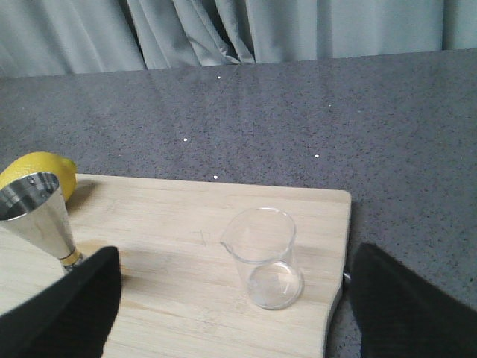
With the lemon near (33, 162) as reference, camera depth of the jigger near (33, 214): closer.
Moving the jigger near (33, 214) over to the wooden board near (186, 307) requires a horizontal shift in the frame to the right.
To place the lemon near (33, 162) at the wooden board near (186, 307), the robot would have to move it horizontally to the right in the image.
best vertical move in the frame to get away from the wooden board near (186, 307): up
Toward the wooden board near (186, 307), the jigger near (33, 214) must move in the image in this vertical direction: down.
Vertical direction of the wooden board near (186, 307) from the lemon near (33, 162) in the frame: down
